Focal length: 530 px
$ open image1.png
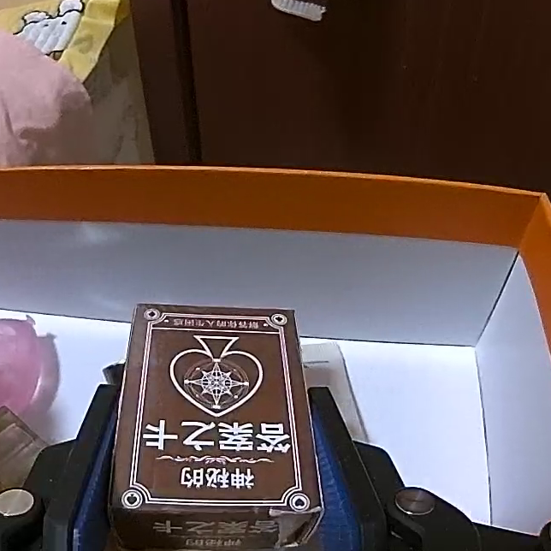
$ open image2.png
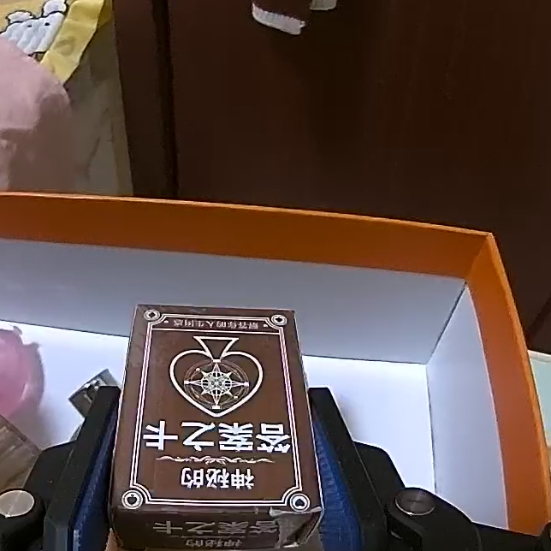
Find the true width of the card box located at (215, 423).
3.9 cm

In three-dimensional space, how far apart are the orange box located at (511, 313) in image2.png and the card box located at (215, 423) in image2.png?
7.7 cm

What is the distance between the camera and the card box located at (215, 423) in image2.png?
10.4 cm

